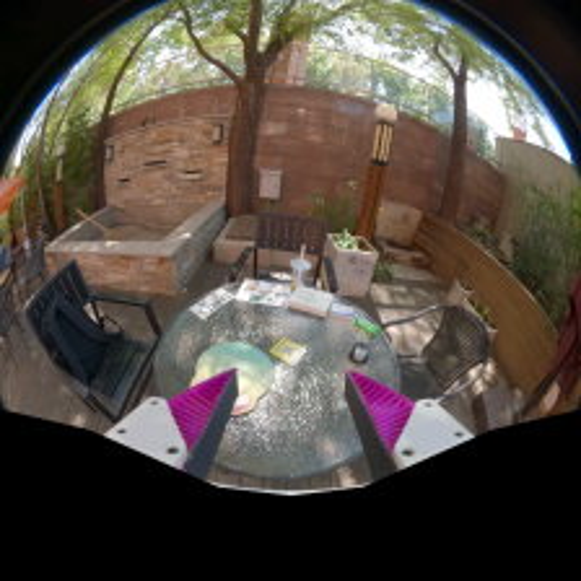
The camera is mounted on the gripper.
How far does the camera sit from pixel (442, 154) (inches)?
about 112.0 inches

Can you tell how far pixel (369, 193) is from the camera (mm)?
about 2256 millimetres

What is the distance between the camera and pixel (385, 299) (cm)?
about 234.1 centimetres

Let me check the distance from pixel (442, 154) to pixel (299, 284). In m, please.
about 4.129 metres

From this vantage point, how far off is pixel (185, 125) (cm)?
about 248.5 centimetres

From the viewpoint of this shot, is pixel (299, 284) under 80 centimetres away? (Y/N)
N

